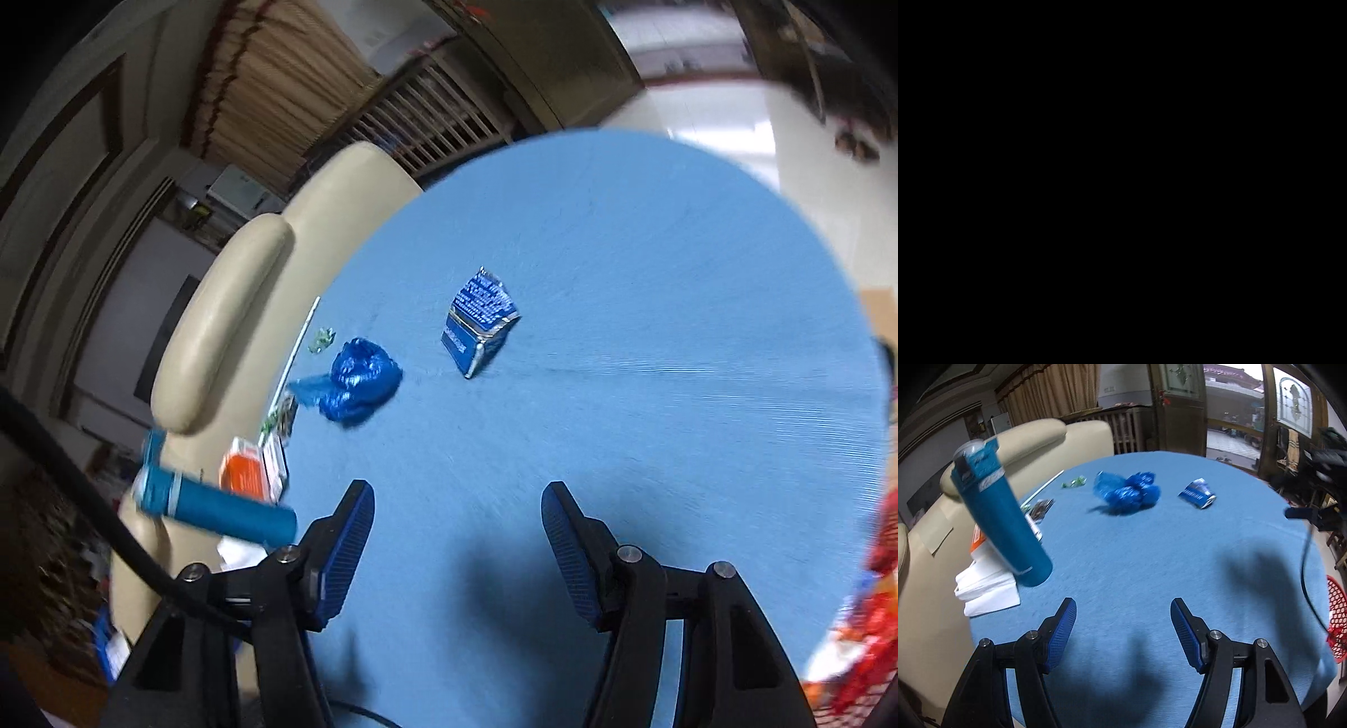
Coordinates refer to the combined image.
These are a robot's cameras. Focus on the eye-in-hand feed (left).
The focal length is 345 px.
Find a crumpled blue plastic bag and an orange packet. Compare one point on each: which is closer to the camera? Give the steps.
Crumpled blue plastic bag: pixel (359, 381), depth ≈ 33.6 cm
Orange packet: pixel (241, 476), depth ≈ 44.3 cm
Depths: 33.6 < 44.3
Answer: crumpled blue plastic bag
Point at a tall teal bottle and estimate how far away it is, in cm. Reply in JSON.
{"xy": [217, 508], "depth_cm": 31.6}
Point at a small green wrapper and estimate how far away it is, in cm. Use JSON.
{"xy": [322, 340], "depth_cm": 54.6}
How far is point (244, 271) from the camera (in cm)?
58.0
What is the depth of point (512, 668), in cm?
16.6
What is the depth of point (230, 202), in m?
2.970
